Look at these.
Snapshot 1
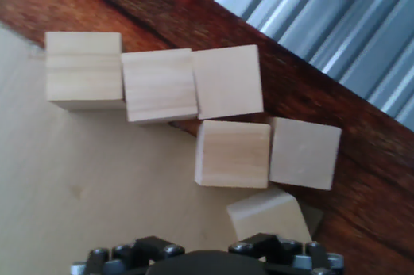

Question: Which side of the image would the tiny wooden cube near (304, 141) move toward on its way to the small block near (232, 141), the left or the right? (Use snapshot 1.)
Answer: Left.

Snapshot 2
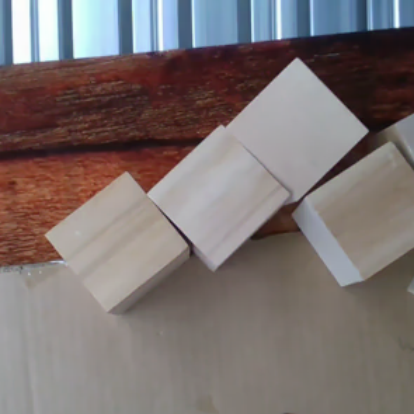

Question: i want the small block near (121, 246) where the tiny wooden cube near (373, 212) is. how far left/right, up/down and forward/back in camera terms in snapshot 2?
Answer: Right: 145 mm, up: 19 mm and forward: 4 mm.

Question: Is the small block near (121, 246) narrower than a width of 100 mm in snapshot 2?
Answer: Yes.

